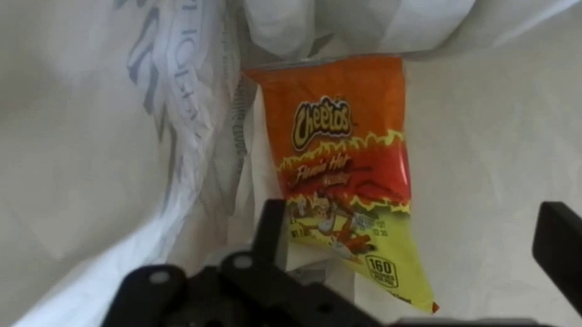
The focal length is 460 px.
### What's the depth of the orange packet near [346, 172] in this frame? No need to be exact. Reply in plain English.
The range from the camera to the orange packet near [346, 172] is 23cm.

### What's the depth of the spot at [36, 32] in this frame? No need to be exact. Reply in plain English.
The range from the camera to the spot at [36, 32] is 11cm.

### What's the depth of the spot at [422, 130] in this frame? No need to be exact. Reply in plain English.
The range from the camera to the spot at [422, 130] is 30cm.

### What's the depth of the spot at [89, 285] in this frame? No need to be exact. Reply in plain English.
The range from the camera to the spot at [89, 285] is 13cm.

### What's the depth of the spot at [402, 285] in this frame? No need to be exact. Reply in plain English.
The range from the camera to the spot at [402, 285] is 23cm.

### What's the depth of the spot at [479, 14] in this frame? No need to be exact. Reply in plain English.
The range from the camera to the spot at [479, 14] is 17cm.

